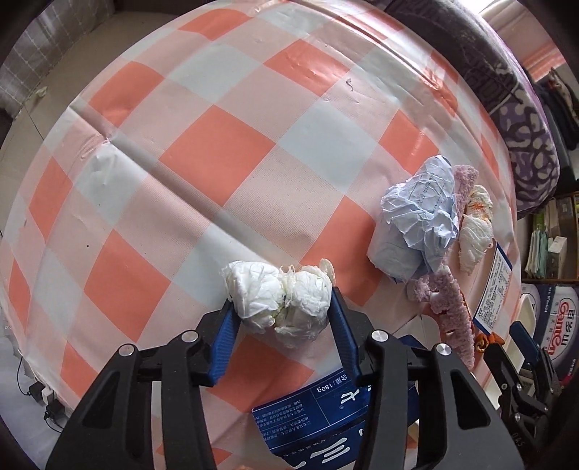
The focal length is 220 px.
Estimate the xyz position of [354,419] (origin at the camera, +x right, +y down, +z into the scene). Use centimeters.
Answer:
(4.3, 11.2, 9.9)

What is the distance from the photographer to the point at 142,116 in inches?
4.79

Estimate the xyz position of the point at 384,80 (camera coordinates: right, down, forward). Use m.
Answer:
(0.096, -0.153, 0.157)

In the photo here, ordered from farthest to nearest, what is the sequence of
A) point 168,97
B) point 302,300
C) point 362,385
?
point 168,97, point 302,300, point 362,385

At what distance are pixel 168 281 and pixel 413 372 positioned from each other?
136 mm

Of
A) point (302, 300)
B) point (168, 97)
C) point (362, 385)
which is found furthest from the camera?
point (168, 97)

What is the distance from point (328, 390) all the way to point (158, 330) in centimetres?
11.8

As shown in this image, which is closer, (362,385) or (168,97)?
(362,385)

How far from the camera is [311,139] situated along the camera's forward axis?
14.3 cm

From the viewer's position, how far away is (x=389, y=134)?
15.6cm

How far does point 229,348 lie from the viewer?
90 mm

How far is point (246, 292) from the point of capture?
0.100m

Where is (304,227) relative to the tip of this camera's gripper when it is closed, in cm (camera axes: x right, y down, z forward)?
(1.2, -4.2, 0.7)

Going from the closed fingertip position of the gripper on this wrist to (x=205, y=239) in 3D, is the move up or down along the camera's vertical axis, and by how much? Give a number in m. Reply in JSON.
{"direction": "up", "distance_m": 0.035}

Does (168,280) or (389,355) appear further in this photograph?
(168,280)

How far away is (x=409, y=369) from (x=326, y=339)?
3.16 inches

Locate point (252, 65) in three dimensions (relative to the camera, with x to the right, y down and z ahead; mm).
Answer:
(-26, -140, 138)

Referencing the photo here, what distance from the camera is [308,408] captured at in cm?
11.5

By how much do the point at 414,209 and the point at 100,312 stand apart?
0.218 m

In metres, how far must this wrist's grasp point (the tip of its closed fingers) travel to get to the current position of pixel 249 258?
0.031

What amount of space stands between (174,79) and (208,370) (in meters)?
0.192

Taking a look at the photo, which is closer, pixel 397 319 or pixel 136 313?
pixel 136 313

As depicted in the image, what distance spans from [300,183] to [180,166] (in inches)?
3.09

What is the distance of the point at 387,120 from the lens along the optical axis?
6.16 inches

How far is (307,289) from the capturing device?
0.107m

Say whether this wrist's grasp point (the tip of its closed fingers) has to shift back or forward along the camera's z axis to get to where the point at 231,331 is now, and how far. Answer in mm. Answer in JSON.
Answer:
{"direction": "back", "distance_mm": 36}

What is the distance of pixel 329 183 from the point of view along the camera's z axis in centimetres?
14.3
